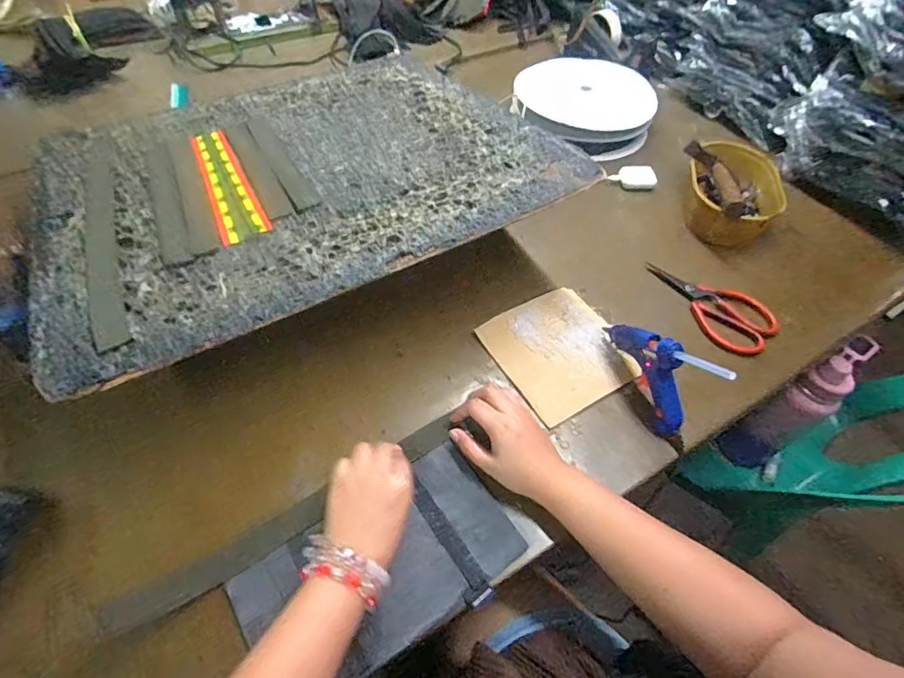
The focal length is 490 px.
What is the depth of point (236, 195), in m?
0.580
